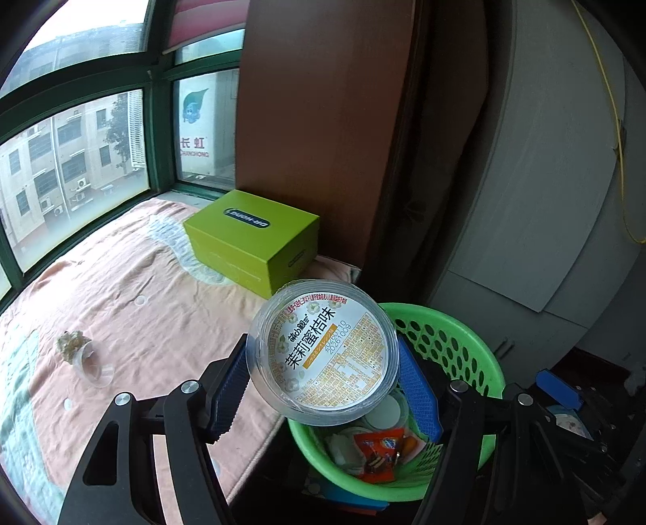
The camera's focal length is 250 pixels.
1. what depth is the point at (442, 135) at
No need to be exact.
518 mm
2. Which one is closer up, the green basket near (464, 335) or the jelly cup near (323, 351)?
the jelly cup
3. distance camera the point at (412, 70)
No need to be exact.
256 mm
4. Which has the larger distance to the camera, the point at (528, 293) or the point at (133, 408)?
the point at (528, 293)
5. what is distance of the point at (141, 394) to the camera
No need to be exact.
230 mm
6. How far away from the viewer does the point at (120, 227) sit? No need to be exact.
512 mm
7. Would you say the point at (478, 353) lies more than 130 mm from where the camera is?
yep
